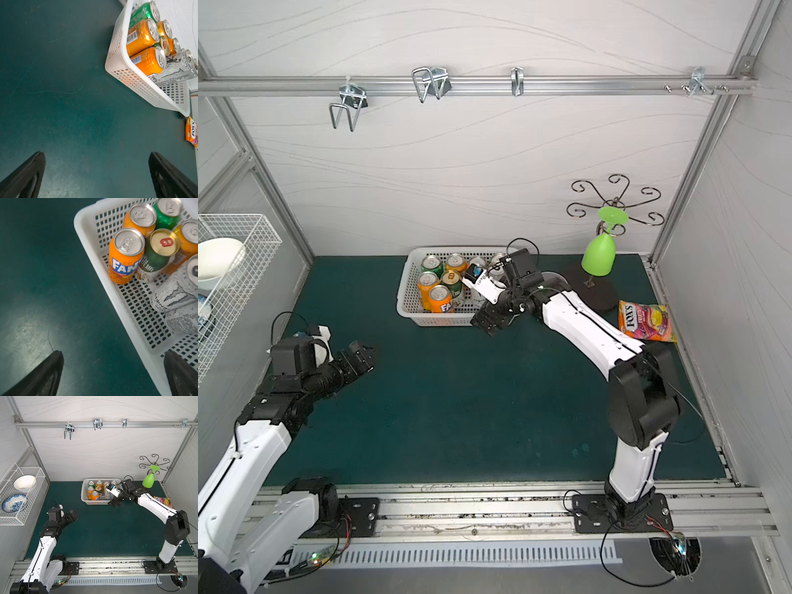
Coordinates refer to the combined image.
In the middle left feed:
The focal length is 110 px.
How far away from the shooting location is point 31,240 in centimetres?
34.8

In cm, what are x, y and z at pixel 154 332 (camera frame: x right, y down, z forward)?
(13.7, 8.1, 25.8)

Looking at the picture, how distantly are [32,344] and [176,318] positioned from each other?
319 mm

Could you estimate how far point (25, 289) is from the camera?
0.304m

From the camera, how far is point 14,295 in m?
0.300

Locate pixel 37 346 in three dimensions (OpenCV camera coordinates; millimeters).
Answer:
(-134, 102, 266)

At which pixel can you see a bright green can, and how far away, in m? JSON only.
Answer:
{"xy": [167, 216], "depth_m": 0.217}

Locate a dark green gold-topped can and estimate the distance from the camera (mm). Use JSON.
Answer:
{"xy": [164, 242], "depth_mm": 196}

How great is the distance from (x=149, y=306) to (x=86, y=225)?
0.756 ft

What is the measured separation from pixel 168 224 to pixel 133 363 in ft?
0.974

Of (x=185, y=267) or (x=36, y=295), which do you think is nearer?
(x=185, y=267)

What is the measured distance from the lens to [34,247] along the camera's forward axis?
34.1 cm

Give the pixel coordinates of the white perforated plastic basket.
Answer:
(93, 249)

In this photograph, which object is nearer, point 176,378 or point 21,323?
point 176,378

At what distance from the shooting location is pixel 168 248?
193 mm

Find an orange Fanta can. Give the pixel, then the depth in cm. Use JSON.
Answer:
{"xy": [124, 263], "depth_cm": 19.7}

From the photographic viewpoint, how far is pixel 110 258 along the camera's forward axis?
0.708ft

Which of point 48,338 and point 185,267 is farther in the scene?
point 48,338

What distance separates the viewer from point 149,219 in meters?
0.212

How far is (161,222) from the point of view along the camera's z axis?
0.224 meters

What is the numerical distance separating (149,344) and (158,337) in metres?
0.027
